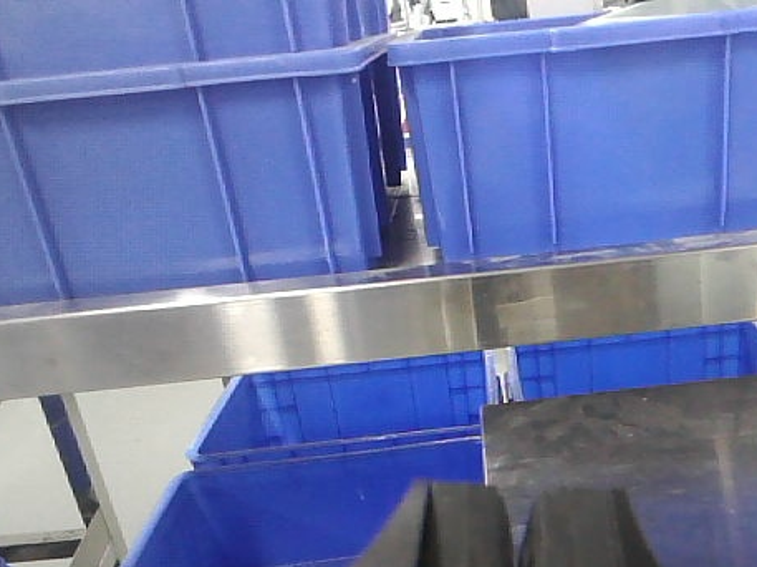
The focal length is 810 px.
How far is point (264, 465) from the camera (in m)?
1.136
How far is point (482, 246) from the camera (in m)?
0.654
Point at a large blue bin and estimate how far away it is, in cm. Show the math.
Pixel: (227, 169)
Opposite edges: (180, 63), (192, 285)
Span in the image = sqrt((192 - 180)^2 + (285 - 63)^2) = 222 px
Physical span: about 16.5 cm
Distance = focal length * physical span / span in the image = 810 * 16.5 / 222 = 60.2 cm
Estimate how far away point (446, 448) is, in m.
1.164
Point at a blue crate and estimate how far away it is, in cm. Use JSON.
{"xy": [570, 133], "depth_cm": 62.3}
